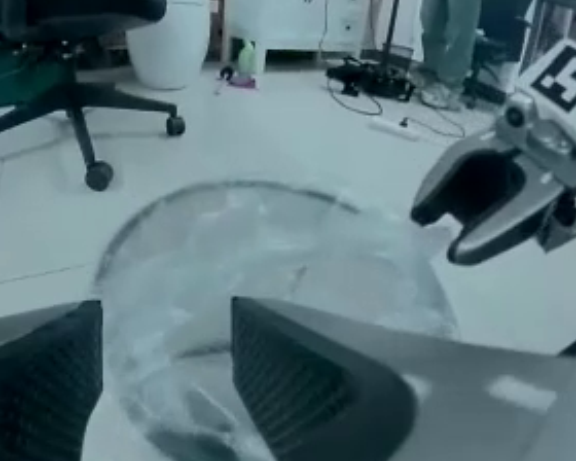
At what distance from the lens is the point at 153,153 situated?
800mm

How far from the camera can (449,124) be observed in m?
1.604

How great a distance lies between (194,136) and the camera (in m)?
0.934

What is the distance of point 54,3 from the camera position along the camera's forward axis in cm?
38.0

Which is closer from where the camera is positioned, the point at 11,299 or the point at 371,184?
the point at 11,299

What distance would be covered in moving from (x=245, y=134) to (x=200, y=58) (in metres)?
0.649

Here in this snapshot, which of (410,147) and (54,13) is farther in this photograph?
(410,147)

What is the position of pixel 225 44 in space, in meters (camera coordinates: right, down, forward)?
(-0.367, -1.279, 1.883)

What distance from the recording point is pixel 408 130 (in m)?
1.272

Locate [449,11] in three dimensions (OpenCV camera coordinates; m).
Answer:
(0.995, -1.126, 1.507)

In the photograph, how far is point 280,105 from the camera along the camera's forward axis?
1.329 metres

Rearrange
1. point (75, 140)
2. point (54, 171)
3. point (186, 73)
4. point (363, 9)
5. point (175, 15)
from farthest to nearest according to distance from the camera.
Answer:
point (363, 9)
point (186, 73)
point (175, 15)
point (75, 140)
point (54, 171)

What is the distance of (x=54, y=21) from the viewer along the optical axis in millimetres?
409

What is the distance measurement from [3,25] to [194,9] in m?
0.951

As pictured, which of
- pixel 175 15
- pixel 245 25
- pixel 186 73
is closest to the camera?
pixel 175 15

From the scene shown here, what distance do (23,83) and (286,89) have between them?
4.219 feet

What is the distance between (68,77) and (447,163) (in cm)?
92.5

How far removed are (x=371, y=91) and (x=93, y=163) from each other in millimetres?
1617

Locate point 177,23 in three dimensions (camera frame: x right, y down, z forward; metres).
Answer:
(-0.422, -0.884, 1.082)

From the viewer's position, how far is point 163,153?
0.813 meters

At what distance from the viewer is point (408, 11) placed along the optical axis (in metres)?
2.437

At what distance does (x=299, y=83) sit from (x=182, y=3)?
0.862 m

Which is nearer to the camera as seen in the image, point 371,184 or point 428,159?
point 371,184
